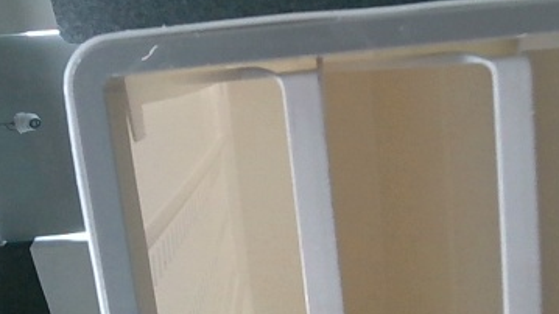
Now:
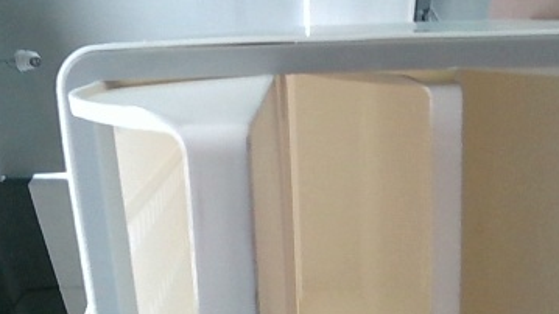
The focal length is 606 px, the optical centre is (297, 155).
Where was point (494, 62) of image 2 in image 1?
out of view
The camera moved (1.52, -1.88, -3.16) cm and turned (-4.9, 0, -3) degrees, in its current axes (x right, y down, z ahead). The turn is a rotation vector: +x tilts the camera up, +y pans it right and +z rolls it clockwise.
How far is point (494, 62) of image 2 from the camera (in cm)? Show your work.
In image 1: out of view, so can't triangulate
Depth: about 20.9 cm
